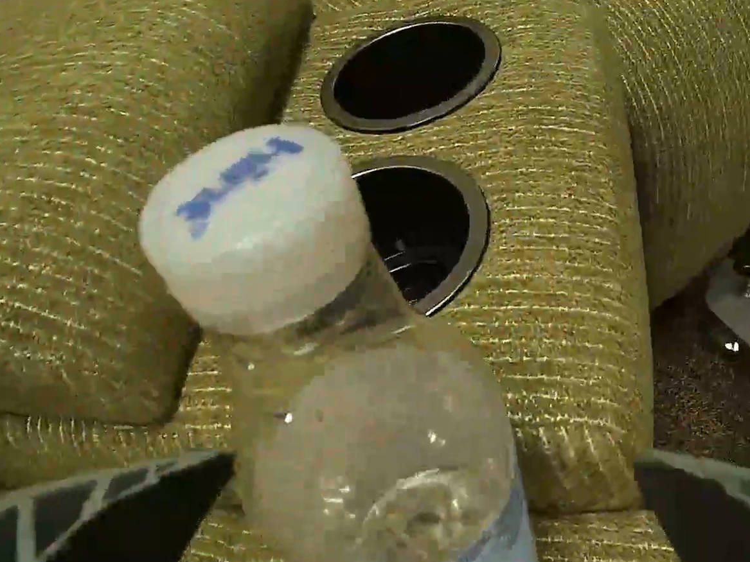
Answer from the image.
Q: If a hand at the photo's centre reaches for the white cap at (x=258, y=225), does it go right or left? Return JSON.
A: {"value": "left"}
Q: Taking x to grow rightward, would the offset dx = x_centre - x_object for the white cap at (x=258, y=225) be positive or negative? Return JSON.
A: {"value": "positive"}
